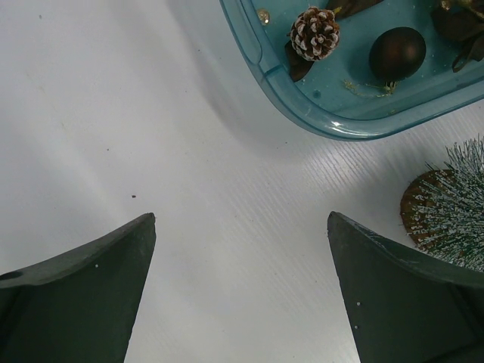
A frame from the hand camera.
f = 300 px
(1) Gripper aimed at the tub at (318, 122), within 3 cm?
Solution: No
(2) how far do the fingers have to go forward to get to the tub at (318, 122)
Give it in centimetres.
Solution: Around 8.8 cm
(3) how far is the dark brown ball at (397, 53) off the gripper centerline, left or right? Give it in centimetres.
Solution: Right 13.8 cm
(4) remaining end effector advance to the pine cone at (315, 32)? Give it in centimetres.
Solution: Around 18.8 cm
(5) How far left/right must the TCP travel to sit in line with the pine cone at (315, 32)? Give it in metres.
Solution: Right 0.066 m
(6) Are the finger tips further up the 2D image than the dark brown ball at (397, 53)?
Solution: No
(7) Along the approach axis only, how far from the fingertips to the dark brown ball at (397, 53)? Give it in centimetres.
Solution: Around 17.3 cm
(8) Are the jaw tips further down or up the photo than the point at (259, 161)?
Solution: Down
